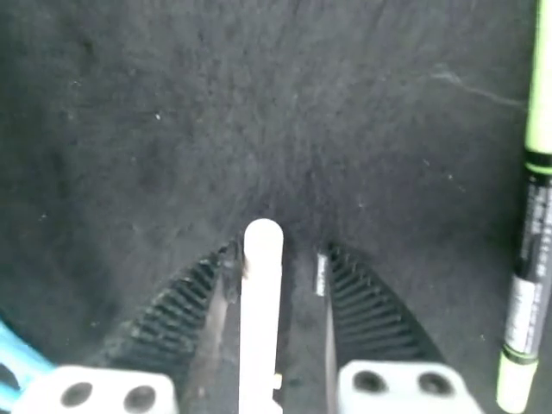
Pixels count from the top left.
How far does the camera sit from the point at <494, 292>? Reply in plain English.
=> It's about 126 mm away.
Tell me how much more distant the point at <66, 325> is than the point at <272, 23>. Reply in plain English.
=> The point at <66, 325> is farther by 46 mm.
depth of the point at <152, 180>
Reply in plain English.
=> It's about 114 mm away.
From the camera, how far is the point at <350, 121>? Reply in plain English.
=> The camera is 104 mm from the point at <350, 121>.
Would you say the point at <431, 231> sits under 200 mm away from the camera? True or false?
=> True
How far is the point at <494, 292> from the point at <431, 231>? Reply in plain English.
=> About 32 mm apart.
The point at <66, 325> and the point at <350, 121>: distance? Reply in plain English.
=> About 120 mm.
For the log: distance between the point at <152, 180> and the point at <446, 177>? Reply in plain English.
=> Best guess: 84 mm.
